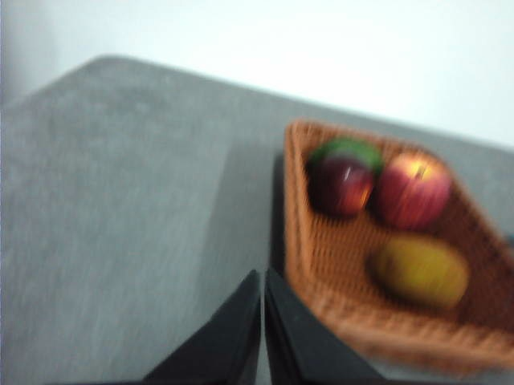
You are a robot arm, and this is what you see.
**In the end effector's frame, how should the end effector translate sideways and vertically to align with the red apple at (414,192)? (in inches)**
5.7 in to the right, 2.0 in down

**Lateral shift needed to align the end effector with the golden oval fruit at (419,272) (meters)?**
0.114 m to the right

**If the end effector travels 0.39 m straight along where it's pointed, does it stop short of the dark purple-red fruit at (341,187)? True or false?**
False

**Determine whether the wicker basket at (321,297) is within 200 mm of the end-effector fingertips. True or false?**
True

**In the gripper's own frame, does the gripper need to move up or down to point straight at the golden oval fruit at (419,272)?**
Down

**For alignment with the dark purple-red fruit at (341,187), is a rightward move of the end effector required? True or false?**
True

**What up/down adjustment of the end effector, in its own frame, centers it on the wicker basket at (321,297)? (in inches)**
2.5 in down

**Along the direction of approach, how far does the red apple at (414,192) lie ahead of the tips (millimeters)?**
225 mm

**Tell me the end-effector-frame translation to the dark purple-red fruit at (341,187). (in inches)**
3.0 in to the right, 1.9 in down, 9.1 in forward

